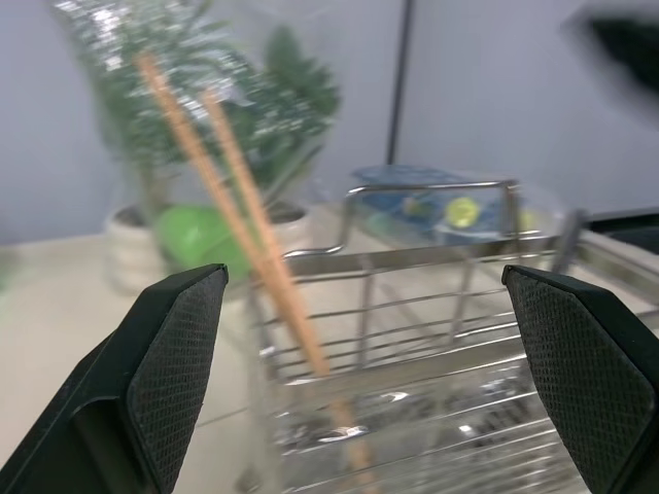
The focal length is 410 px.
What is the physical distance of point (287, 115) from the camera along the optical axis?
33.4 cm

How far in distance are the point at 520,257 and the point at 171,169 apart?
0.288 metres

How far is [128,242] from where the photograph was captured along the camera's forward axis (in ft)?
1.276

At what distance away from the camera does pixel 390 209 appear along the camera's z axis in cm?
57.1

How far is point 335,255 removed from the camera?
20.4cm

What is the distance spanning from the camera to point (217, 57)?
30.3cm

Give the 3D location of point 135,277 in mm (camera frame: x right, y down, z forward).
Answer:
(-194, 29, 405)

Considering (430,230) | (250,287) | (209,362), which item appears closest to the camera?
(209,362)

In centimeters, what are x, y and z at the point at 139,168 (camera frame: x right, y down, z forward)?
(-16.9, -7.2, 36.1)

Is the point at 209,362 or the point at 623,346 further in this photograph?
the point at 209,362

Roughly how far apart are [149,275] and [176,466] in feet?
1.169

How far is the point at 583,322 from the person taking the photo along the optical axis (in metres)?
0.071

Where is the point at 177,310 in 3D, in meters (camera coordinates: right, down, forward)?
(-0.027, 0.011, 0.073)

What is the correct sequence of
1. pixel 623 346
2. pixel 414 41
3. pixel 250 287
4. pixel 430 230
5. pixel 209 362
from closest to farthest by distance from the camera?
pixel 623 346 < pixel 209 362 < pixel 250 287 < pixel 430 230 < pixel 414 41

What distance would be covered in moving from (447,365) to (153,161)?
0.311 m

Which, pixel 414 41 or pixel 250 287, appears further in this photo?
pixel 414 41

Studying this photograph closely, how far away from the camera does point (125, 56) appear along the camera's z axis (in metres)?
0.310

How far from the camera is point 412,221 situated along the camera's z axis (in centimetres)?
52.7

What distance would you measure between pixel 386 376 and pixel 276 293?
0.069 meters

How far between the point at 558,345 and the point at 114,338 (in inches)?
3.17

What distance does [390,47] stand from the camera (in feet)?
2.720

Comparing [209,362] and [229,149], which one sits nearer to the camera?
[209,362]
